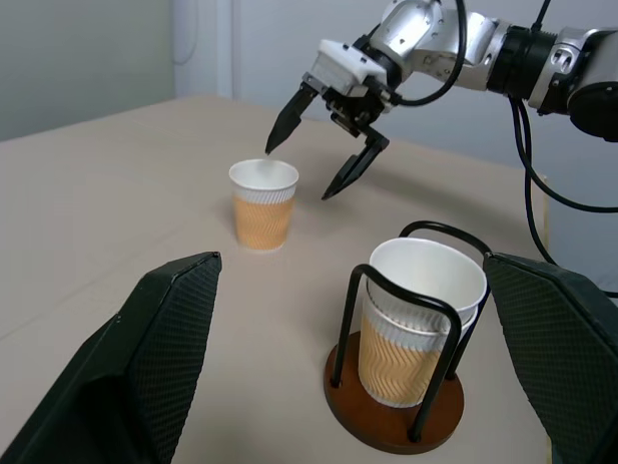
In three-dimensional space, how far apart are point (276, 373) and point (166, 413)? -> about 0.25 m
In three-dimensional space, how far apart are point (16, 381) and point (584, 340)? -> about 0.35 m
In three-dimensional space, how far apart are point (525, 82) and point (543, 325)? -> about 0.35 m
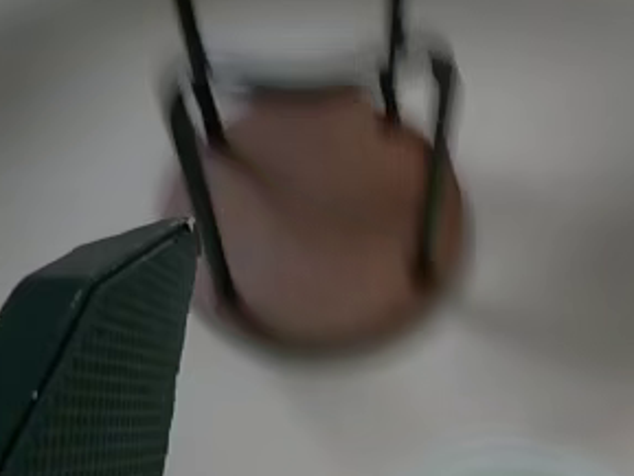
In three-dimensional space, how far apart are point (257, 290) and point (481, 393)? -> about 0.08 m
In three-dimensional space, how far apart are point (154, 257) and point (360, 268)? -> about 0.21 m
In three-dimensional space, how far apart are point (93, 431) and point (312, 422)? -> about 0.21 m
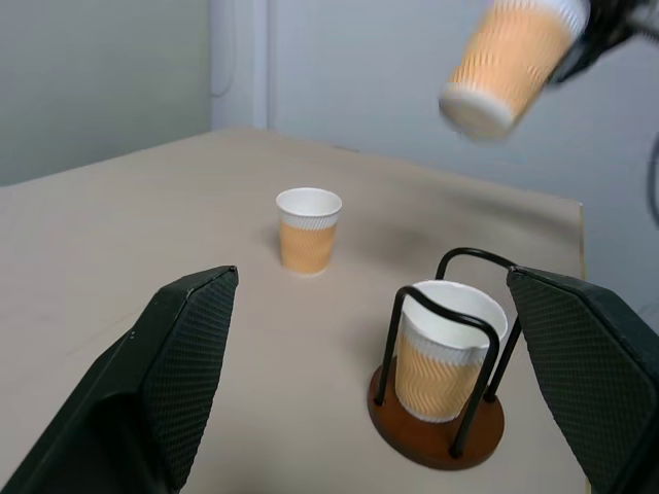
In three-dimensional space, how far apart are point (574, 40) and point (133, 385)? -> about 0.35 m
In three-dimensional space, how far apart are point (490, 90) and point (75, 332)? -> about 0.40 m
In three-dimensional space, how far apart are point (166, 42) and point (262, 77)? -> about 0.23 m
